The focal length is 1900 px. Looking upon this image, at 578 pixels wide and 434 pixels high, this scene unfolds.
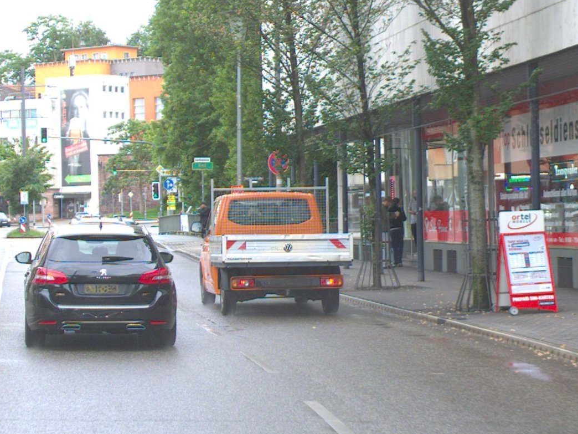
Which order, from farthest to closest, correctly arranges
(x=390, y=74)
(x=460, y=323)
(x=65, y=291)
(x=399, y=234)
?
(x=399, y=234)
(x=390, y=74)
(x=460, y=323)
(x=65, y=291)

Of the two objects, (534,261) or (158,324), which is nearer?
(158,324)

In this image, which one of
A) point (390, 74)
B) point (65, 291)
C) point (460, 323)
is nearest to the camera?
point (65, 291)

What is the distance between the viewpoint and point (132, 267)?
2103 centimetres

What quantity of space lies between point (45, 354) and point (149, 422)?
6.78 meters

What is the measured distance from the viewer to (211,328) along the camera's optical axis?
26.0 meters

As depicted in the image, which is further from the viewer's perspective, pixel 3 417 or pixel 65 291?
pixel 65 291

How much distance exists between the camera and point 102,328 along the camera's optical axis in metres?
20.9

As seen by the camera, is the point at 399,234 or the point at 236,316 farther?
the point at 399,234

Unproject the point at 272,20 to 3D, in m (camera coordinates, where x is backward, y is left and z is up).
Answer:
(-43.07, 0.39, 4.42)

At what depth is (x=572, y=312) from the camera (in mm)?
26489

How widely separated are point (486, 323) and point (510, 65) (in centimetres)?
791

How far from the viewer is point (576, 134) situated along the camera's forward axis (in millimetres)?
34023

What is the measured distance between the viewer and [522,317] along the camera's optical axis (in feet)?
85.1

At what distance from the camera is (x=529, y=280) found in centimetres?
2659

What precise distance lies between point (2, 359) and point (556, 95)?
486 inches

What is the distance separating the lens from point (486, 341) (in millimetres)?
23295

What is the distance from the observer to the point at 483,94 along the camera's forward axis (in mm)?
28035

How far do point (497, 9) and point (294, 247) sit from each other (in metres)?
6.82

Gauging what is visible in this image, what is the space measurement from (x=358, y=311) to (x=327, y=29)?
16.1 meters

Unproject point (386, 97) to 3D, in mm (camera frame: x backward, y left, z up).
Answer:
(-36358, -1860, 2261)

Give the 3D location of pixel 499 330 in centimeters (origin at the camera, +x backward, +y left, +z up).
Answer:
(-2413, -267, -142)

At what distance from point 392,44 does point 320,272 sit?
1265cm
